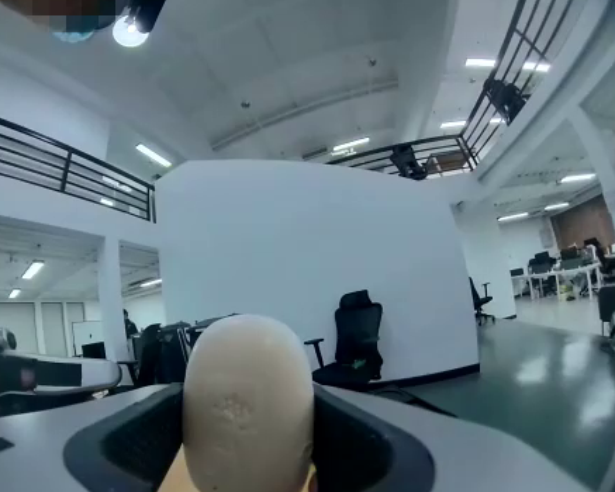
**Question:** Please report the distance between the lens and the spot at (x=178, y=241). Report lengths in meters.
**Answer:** 2.63 metres.

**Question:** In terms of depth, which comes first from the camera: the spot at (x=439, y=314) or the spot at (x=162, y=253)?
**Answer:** The spot at (x=439, y=314).

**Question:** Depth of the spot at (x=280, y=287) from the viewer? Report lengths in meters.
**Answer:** 2.32 metres.

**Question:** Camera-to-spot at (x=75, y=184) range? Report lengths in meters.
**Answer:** 1.69 metres.

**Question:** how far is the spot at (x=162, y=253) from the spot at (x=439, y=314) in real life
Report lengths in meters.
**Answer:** 3.58 metres.

